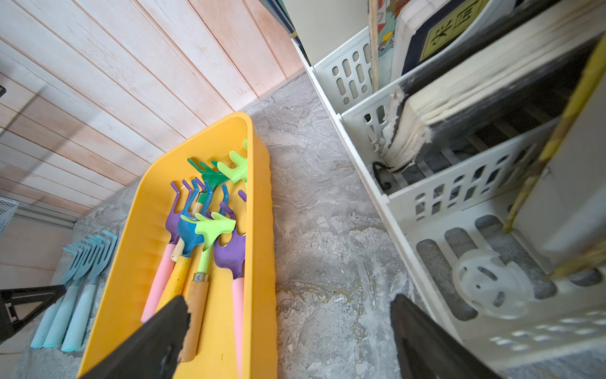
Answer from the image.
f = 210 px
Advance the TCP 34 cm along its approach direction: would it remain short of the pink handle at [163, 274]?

No

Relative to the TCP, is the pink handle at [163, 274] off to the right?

No

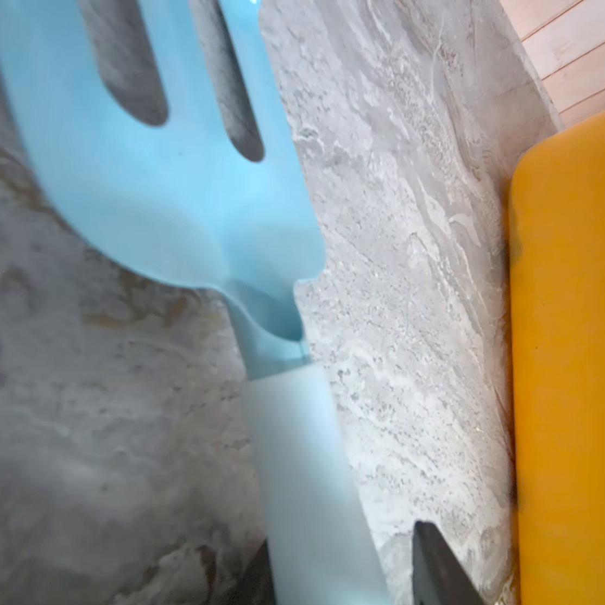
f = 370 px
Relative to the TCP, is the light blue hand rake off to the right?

No

